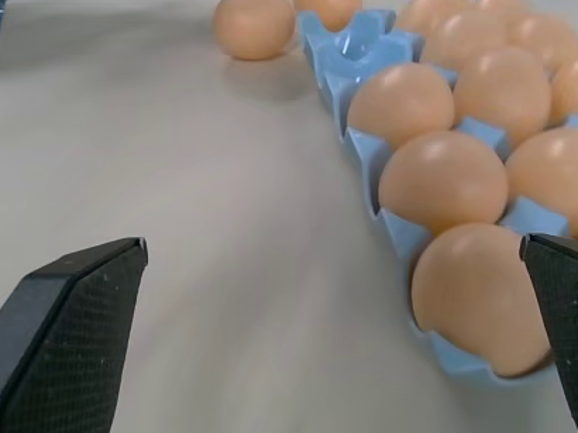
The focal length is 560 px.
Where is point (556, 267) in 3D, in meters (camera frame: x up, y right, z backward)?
(-0.008, 0.045, -0.091)

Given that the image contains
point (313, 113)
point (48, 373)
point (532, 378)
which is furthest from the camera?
point (313, 113)

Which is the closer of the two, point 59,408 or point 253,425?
point 59,408

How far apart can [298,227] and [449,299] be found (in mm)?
81

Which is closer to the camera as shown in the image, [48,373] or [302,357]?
[48,373]

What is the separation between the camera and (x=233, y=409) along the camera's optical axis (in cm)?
15.8

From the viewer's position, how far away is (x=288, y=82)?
0.313 meters

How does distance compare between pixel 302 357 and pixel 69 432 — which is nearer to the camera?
pixel 69 432

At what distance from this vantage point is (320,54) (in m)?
0.269

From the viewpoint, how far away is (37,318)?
0.068 m

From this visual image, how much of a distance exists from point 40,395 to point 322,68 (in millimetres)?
227

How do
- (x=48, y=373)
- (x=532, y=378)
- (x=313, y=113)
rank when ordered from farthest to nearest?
(x=313, y=113)
(x=532, y=378)
(x=48, y=373)

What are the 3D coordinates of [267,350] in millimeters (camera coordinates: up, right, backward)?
(-42, -7, -175)

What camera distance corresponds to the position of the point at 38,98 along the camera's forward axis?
0.940 feet

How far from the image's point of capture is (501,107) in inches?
8.90

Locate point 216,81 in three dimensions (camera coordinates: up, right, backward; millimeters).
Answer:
(75, -40, -311)

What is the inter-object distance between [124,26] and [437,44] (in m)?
0.202

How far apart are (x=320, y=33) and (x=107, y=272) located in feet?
0.847

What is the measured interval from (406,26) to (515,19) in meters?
0.062

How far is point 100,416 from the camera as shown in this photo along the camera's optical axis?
79 millimetres

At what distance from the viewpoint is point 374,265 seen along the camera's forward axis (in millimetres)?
208

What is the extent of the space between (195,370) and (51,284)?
0.102 m

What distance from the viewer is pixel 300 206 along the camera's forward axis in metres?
0.232
